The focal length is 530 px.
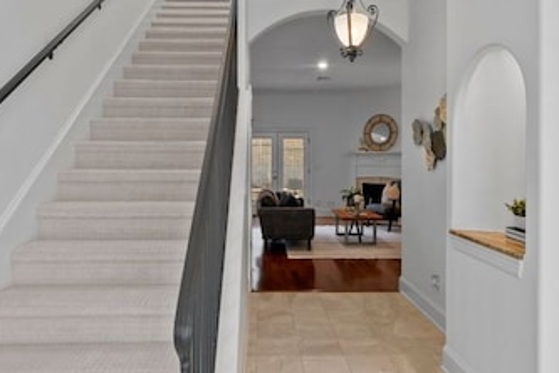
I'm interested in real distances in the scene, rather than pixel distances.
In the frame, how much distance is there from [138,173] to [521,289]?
2088mm

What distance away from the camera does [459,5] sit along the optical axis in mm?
3321

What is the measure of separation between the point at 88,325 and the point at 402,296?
3907 millimetres

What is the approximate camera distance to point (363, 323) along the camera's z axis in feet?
15.1

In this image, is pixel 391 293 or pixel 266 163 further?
pixel 266 163

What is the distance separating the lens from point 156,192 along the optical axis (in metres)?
2.94

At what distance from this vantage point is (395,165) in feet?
42.5

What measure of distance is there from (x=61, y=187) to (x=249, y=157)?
160cm

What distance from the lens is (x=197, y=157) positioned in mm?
3249

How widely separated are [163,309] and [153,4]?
3844 millimetres

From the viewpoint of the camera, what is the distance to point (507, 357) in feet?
9.01

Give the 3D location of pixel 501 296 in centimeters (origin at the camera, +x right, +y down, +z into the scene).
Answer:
(116, 57, 283)

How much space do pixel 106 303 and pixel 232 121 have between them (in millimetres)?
1038

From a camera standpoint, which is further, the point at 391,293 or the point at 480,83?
the point at 391,293

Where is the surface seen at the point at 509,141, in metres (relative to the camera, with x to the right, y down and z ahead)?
(1.57, -0.31, 3.63)

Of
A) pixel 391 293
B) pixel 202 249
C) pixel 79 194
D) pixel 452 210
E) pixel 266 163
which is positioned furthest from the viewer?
pixel 266 163

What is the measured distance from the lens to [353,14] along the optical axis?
157 inches

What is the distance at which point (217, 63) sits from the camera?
14.0 feet

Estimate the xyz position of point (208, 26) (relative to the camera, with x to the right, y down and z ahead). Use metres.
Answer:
(-0.69, -1.56, 5.05)

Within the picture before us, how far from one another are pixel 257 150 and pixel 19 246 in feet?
35.0

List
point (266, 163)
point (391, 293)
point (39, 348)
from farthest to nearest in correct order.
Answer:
point (266, 163) > point (391, 293) > point (39, 348)

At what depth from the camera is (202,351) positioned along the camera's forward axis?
1487 millimetres

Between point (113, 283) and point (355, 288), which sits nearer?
point (113, 283)
